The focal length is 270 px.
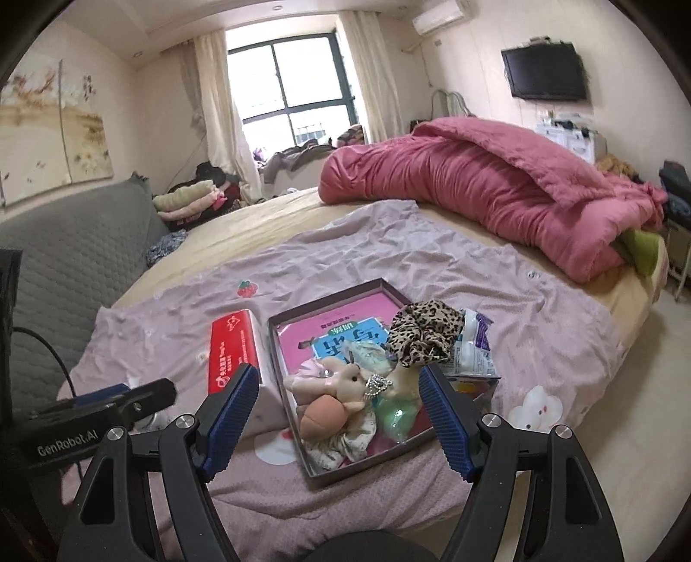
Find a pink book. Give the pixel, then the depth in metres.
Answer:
(341, 314), 0.469 metres

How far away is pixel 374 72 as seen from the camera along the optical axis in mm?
2316

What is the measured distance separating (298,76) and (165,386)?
4066 mm

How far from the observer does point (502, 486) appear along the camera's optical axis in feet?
0.156

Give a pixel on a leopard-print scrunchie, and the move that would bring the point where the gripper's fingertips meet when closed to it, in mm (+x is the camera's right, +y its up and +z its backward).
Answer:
[426, 331], offset (87, 0, -137)

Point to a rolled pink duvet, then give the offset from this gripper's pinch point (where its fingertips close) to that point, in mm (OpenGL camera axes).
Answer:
[497, 190], offset (390, 299, -418)

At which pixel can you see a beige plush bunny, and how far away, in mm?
[337, 381], 254 mm

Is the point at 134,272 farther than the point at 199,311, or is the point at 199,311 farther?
the point at 134,272

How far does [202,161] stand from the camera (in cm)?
232.0

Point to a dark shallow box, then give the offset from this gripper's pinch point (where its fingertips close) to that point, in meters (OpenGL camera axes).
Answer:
(283,363), offset (-0.089, -0.067, -0.263)

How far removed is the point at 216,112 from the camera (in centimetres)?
206.8

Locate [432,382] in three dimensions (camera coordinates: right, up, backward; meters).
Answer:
(0.038, -0.036, -0.103)

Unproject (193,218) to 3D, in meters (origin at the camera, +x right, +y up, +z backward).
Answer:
(-1.120, 0.590, -1.742)

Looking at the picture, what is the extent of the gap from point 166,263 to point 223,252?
42.5cm

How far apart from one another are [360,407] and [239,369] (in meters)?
0.156

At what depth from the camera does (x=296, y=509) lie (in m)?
0.205

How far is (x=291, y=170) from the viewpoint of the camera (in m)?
2.739

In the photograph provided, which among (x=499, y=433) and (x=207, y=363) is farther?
(x=207, y=363)

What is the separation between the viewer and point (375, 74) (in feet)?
7.645

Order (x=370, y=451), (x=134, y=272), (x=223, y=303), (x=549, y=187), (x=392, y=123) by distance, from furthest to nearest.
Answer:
(x=392, y=123), (x=134, y=272), (x=223, y=303), (x=549, y=187), (x=370, y=451)

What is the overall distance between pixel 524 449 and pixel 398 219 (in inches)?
31.37

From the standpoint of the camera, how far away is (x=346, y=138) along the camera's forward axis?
2741 millimetres
